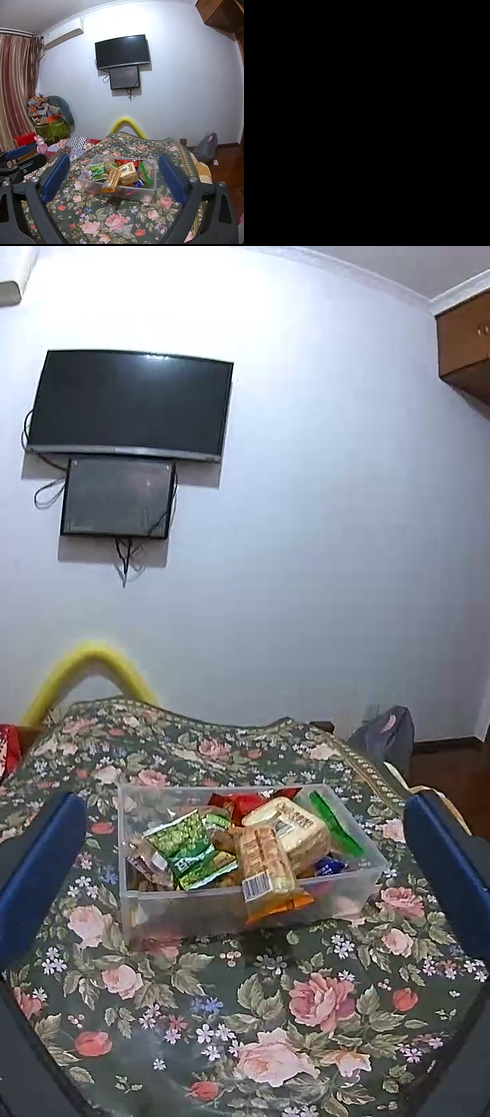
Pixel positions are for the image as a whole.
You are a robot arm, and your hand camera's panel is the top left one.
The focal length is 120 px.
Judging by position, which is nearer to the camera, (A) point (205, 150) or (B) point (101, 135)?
(A) point (205, 150)

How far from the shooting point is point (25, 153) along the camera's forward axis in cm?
17.0

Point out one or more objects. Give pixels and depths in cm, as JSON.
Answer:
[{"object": "grey bag", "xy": [207, 148], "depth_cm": 115.4}]

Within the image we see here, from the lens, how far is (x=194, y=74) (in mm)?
1279

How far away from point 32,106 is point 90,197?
195.9cm

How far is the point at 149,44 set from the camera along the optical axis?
1.30 metres

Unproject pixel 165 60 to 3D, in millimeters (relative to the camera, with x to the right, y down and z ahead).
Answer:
(599, -822, 1321)

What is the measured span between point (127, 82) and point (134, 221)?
1.44 m

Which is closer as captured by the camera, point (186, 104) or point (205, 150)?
point (205, 150)

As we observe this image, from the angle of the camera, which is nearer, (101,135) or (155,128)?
(155,128)

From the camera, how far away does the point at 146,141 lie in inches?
32.82

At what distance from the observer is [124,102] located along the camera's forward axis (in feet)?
5.27

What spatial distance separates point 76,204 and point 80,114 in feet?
5.36

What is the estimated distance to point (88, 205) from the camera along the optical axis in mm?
296

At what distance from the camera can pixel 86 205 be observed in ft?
0.96

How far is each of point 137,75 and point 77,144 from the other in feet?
3.59

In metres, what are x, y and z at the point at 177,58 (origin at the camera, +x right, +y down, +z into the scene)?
(0.768, -0.859, 1.272)

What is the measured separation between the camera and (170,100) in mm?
1461
